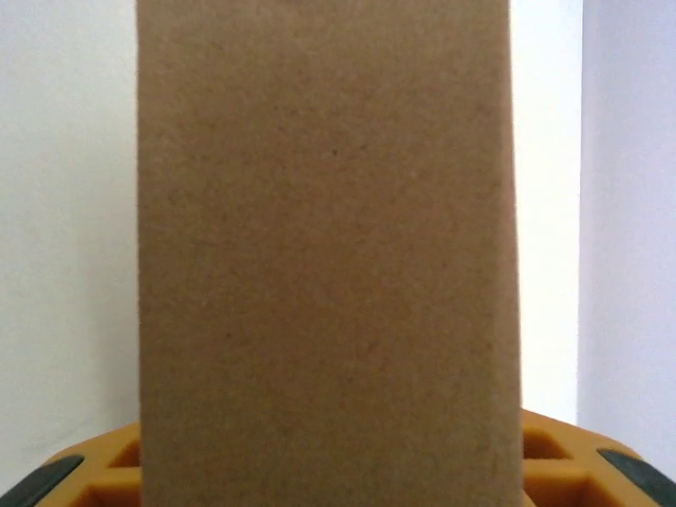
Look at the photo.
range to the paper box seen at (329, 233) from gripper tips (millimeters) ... 60
